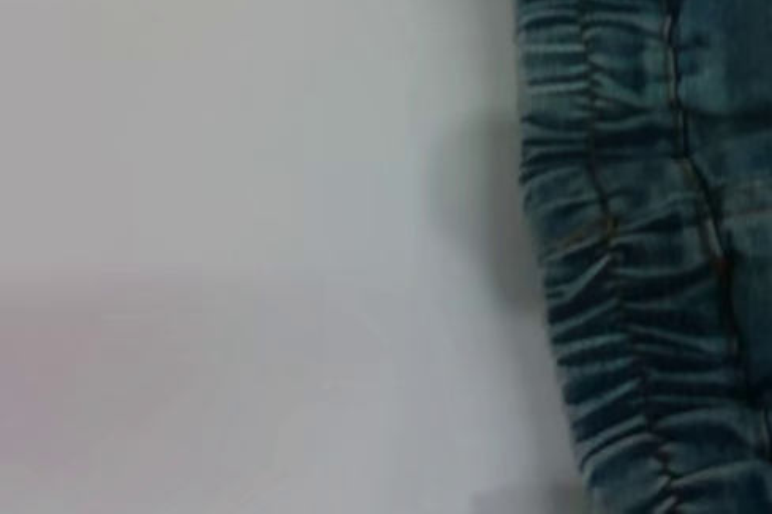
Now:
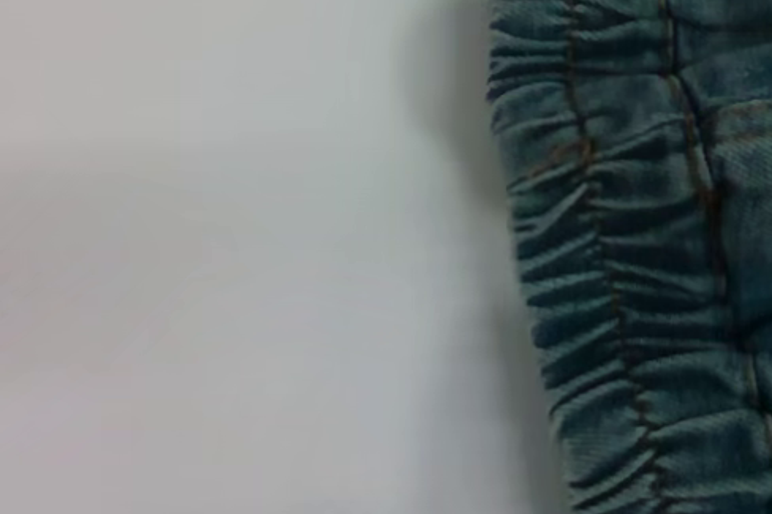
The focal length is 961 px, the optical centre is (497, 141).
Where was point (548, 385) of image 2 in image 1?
[578, 438]
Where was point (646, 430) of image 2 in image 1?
[668, 479]
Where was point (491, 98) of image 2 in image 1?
[523, 181]
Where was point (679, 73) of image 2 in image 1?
[690, 157]
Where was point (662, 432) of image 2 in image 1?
[683, 480]
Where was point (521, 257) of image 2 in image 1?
[552, 321]
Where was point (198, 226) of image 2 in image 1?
[264, 305]
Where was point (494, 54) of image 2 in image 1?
[525, 144]
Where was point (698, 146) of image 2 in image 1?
[708, 220]
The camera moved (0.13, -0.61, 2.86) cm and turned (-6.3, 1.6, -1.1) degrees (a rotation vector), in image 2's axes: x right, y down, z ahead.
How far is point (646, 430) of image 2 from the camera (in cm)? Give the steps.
Match in image 1: (668, 479)
Lens distortion: small
Without the rotation = (668, 479) rotated by (6.3, -1.6, 1.1) degrees = (630, 366)
Parallax in y = 366 - 430 = -64 px
Pixels from centre = 366 - 141 = 225 px
Depth = (focal length * move down - pixels from centre * move ahead) / parallax = (961 * (-0.61) - 225 * 2.86) / (-64) = (-586.21 - 643.5) / (-64) = -1229.71 / (-64) = 19.2 cm
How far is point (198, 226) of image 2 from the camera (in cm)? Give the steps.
Match in image 1: (264, 305)
Lens distortion: small
Without the rotation = (264, 305) rotated by (6.3, -1.6, 1.1) degrees = (236, 194)
Parallax in x = 236 - 198 = 38 px
Pixels from centre = 236 - 497 = -261 px
Depth = (focal length * move right - pixels from centre * move ahead) / parallax = (961 * 0.13 - (-261) * 2.86) / 38 = (124.93 - (-746.46)) / 38 = 871.39 / 38 = 22.9 cm
